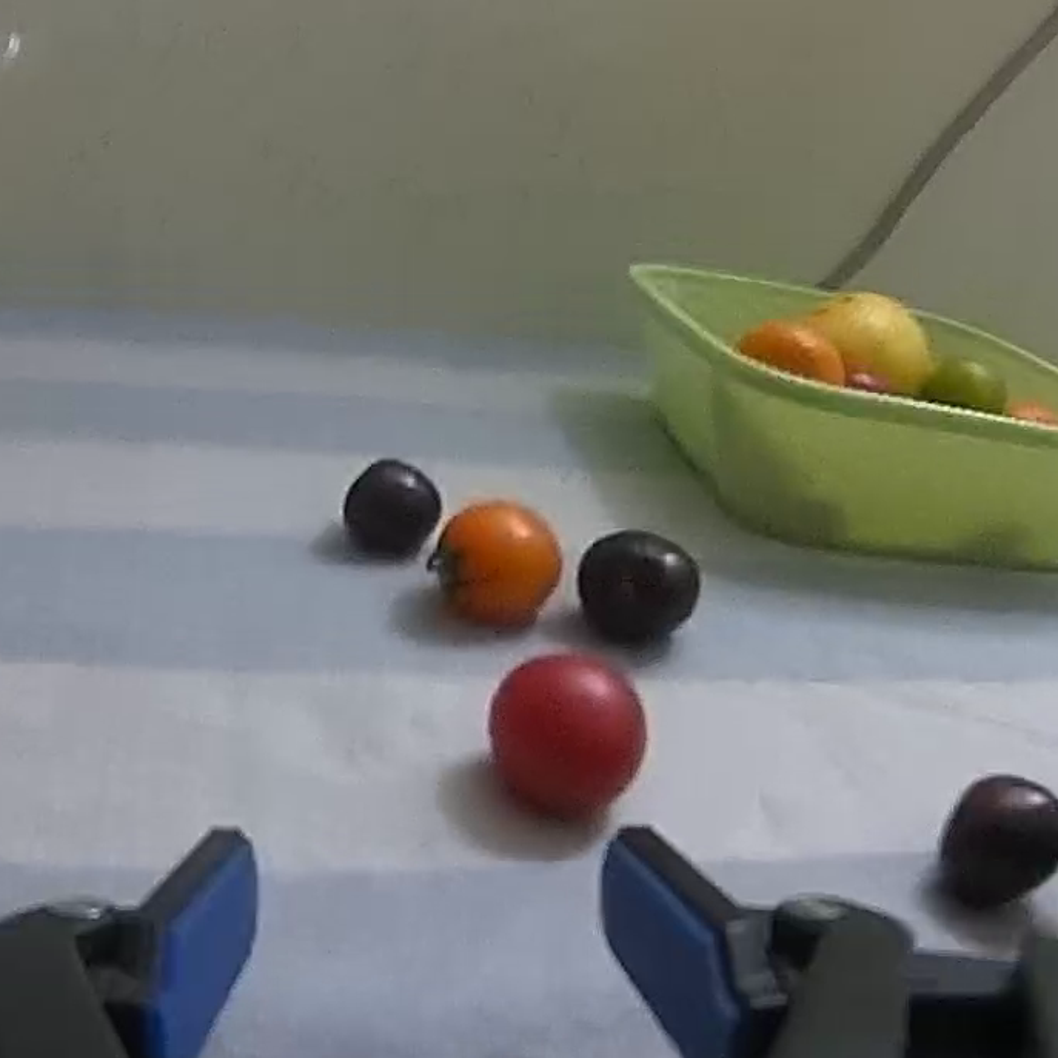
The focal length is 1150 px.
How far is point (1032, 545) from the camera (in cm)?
34.4
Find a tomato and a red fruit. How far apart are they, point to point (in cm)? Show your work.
Tomato: at (493, 562), depth ~ 26.3 cm
Red fruit: at (561, 715), depth ~ 20.4 cm
Gap across the image ~ 3.0 cm
Depth gap = 26.3 - 20.4 = 5.9 cm
Straight-line distance = sqrt(gap across the image**2 + depth gap**2) = sqrt(3.0**2 + 5.9**2) = 6.6 cm
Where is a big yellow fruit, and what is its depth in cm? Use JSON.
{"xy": [878, 339], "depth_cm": 36.3}
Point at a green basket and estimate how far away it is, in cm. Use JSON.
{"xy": [809, 465], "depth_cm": 32.0}
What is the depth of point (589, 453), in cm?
38.7
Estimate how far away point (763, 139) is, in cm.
51.6
